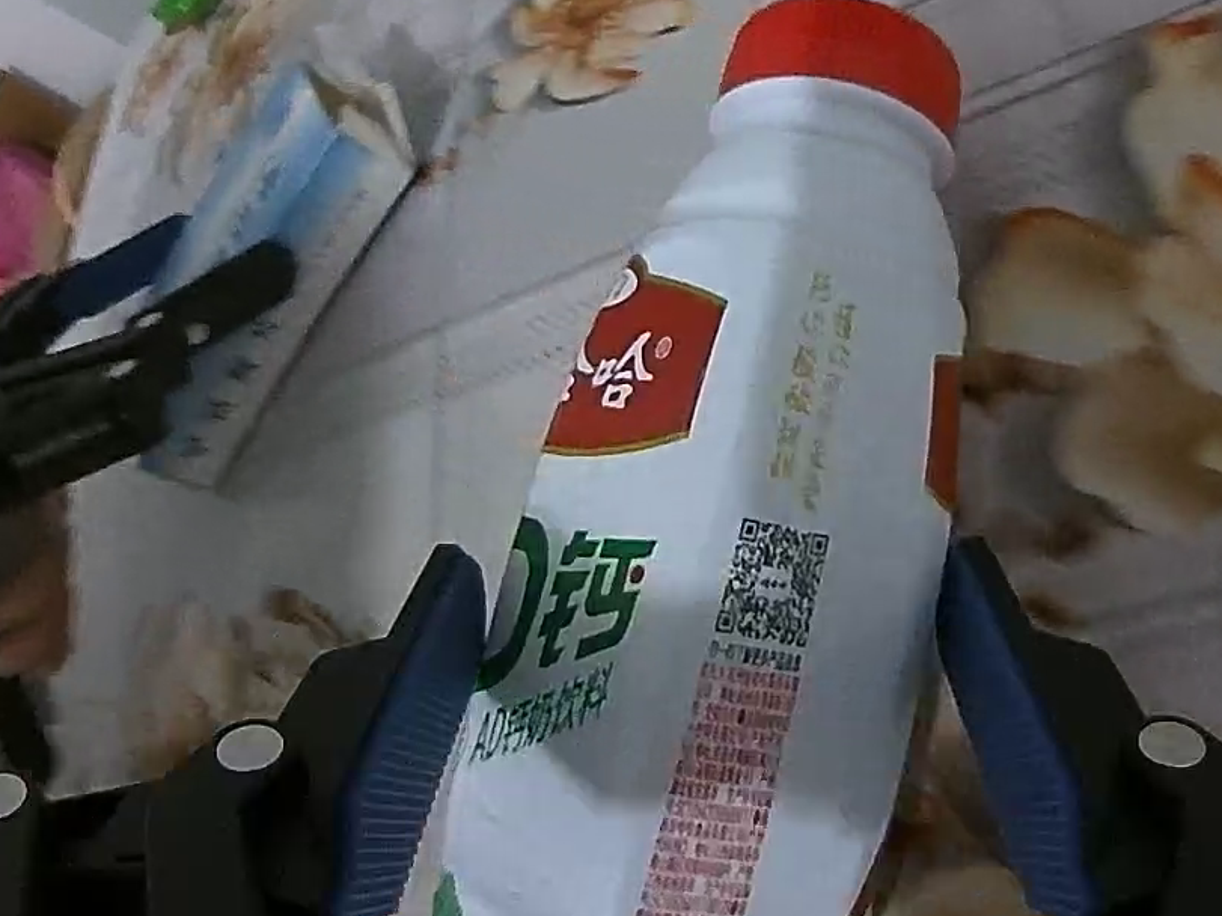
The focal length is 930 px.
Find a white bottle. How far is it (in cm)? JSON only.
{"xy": [707, 669], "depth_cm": 9.4}
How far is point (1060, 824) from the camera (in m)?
0.070
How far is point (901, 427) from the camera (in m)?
0.108
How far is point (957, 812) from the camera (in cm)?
13.0
